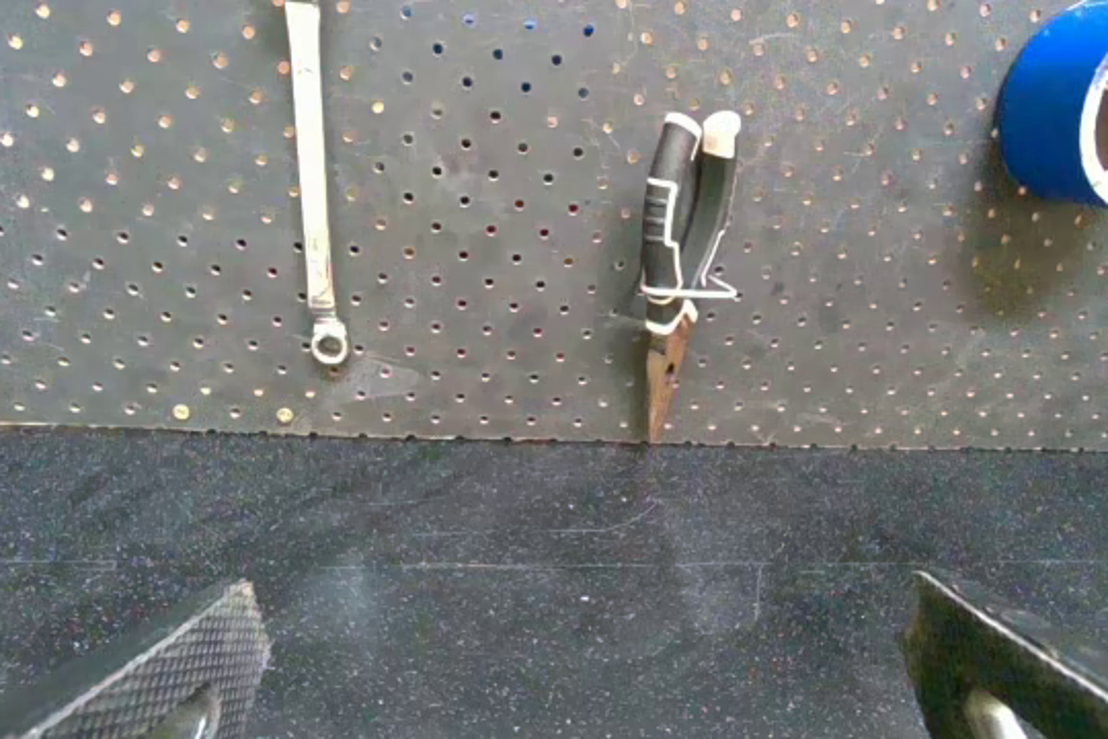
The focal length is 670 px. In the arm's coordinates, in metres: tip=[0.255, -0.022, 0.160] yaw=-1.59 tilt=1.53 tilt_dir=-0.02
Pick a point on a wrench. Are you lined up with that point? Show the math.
Wrench: at (308, 175)
Going straight down, the gripper lands: below the image
Offset right in the image: about -0.131 m
Offset up in the image: about 0.227 m
Image right, in the arm's axes = (cos(yaw), sin(yaw)) = (cos(-1.59), sin(-1.59)) = (-0.019, -1.000)
Image up, in the arm's axes = (-sin(yaw), cos(yaw)) = (1.000, -0.019)
Move = offset right * image right + offset up * image up = -0.131 * (-0.019, -1.000) + 0.227 * (1.000, -0.019) = (0.229, 0.127) m
New position = tip + move = (0.255, -0.022) + (0.229, 0.127) = (0.484, 0.105) m
Distance to move = sqrt(0.229^2 + 0.127^2) = 0.262 m
Lined up (within 0.02 m)? 0.262 >= 0.02, so no
